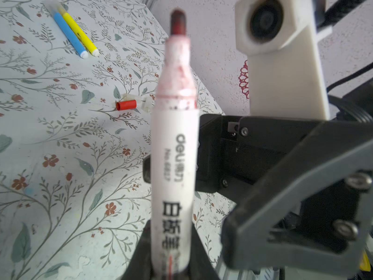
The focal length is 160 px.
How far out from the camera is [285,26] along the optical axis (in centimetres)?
9.3

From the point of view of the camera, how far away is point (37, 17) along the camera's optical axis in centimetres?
26.2

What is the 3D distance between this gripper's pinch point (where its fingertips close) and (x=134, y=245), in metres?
0.153

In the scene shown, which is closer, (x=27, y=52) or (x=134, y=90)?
(x=27, y=52)

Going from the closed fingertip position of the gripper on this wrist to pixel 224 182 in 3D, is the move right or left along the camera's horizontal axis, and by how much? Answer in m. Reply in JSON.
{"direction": "right", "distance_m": 0.043}

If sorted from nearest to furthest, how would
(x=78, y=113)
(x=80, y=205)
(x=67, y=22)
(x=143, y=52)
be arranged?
(x=80, y=205)
(x=78, y=113)
(x=67, y=22)
(x=143, y=52)

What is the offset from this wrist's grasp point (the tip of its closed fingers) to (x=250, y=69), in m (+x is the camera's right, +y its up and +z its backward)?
(0.058, 0.099, -0.027)

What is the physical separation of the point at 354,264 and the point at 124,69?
0.409 m

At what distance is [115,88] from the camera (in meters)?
0.309

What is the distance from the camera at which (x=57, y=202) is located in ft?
0.561

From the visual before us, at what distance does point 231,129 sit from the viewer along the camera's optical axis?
5.73 inches

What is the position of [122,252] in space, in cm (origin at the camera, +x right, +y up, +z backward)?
(-8.2, -13.5, -19.4)

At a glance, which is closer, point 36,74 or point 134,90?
point 36,74

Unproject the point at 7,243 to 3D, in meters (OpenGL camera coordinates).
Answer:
(-0.171, -0.094, -0.133)

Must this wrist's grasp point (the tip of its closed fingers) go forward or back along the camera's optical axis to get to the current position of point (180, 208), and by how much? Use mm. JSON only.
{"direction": "back", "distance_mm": 41}

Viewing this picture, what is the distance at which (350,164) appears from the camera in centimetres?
6.8

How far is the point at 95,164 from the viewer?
0.719ft

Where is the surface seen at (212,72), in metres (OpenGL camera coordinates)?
(0.099, 0.250, -0.629)

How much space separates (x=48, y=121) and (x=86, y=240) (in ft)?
0.515

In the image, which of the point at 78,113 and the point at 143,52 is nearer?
the point at 78,113

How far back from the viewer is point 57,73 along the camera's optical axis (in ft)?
0.790

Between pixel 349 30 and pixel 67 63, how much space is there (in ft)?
2.180

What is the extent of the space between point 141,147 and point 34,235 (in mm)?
176

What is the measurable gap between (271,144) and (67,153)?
0.237 meters

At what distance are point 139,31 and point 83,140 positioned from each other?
1.357 ft

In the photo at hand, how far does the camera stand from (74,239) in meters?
0.168

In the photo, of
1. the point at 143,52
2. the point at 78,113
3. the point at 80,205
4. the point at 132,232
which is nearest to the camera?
the point at 80,205
